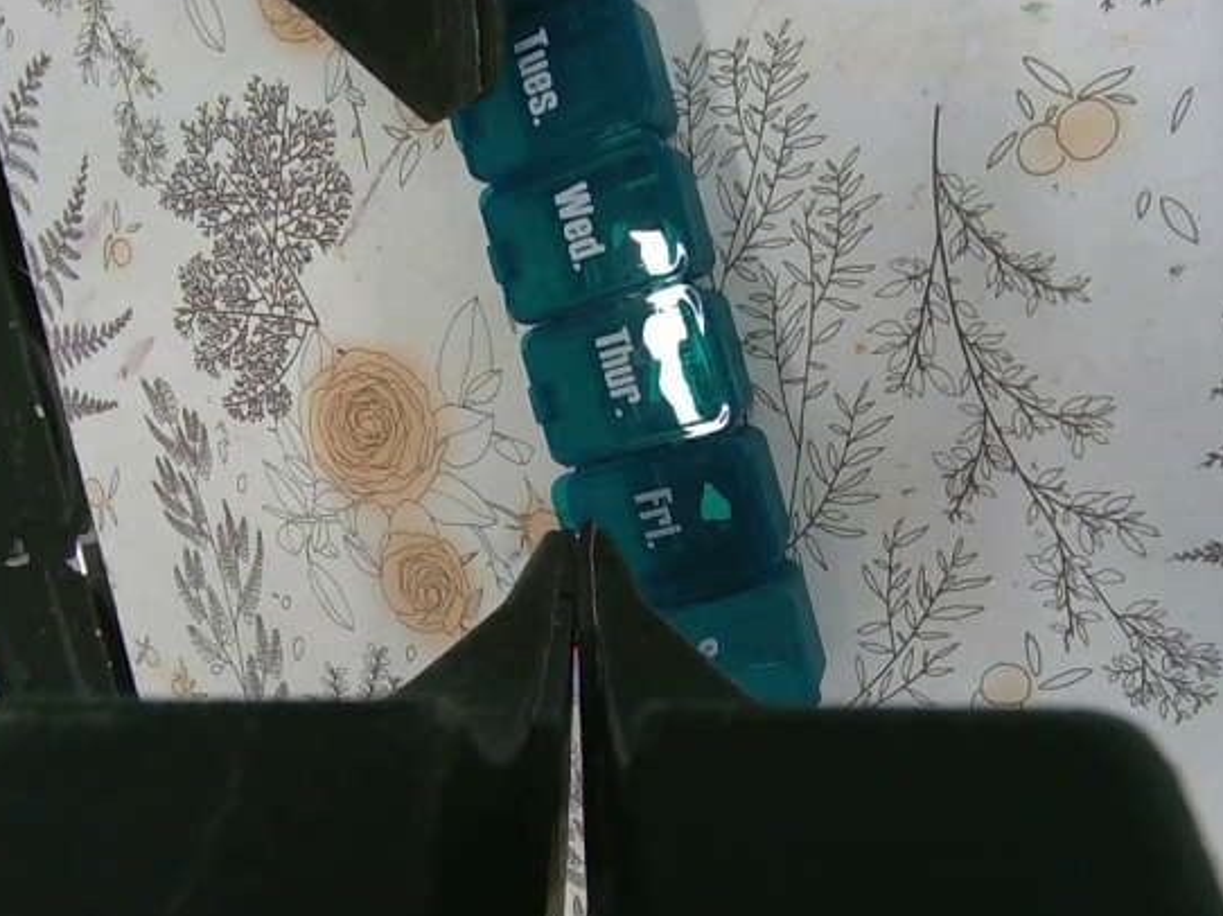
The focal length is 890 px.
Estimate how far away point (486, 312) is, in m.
0.203
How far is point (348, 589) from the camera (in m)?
0.233
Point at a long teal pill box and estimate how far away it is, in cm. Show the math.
Pixel: (644, 371)
Endpoints: (533, 406), (739, 345)
Span in the image = √((739 − 533)² + (406 − 345)²) = 215 px
Actual span ≈ 4.2 cm
Distance = focal length × actual span ÷ span in the image = 890 × 4.2 ÷ 215 = 17.4 cm
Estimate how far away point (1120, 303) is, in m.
0.155
